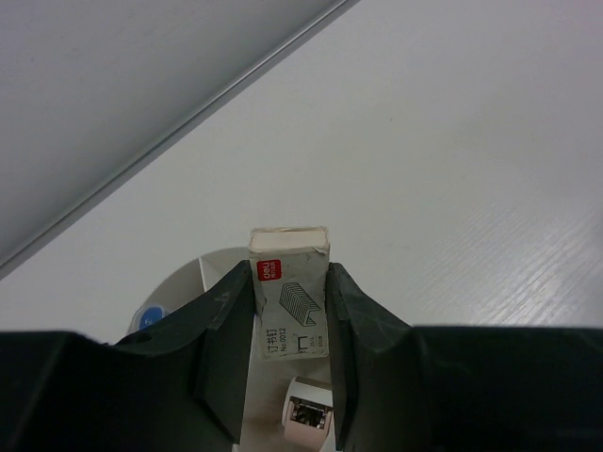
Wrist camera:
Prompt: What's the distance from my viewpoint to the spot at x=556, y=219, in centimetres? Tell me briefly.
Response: Depth: 27.8 cm.

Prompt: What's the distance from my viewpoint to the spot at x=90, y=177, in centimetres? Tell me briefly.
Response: Depth: 49.2 cm.

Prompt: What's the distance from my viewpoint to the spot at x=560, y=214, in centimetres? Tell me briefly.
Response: Depth: 27.9 cm.

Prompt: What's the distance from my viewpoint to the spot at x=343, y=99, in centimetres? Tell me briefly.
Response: Depth: 40.4 cm.

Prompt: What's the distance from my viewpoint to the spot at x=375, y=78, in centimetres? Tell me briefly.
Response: Depth: 40.4 cm.

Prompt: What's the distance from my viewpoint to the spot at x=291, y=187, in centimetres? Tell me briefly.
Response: Depth: 36.9 cm.

